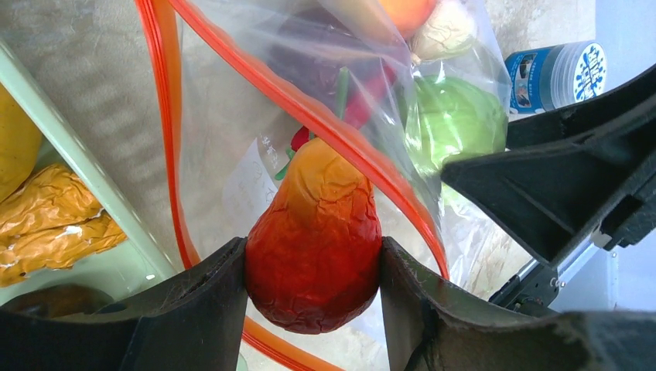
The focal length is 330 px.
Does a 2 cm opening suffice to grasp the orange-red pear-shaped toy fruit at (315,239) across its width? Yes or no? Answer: No
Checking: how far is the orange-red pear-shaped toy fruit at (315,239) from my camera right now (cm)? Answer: I'd estimate 11.6 cm.
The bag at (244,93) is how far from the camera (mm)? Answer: Depth: 215 mm.
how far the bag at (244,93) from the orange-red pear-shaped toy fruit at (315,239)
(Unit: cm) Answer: Around 13.7 cm.
